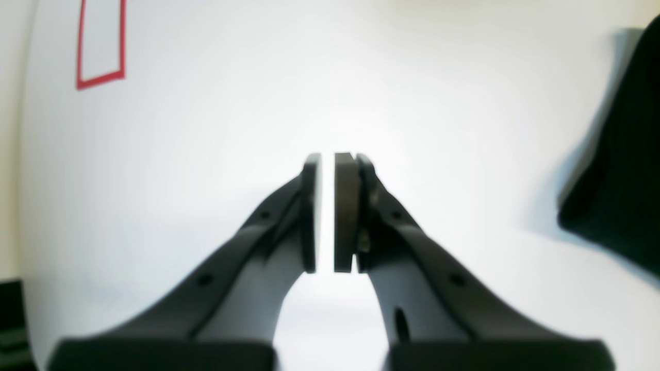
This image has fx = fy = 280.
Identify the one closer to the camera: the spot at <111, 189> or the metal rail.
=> not in view
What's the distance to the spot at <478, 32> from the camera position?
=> 6.3 inches
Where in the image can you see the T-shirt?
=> <618, 180>
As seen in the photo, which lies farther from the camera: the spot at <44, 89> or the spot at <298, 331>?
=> the spot at <44, 89>
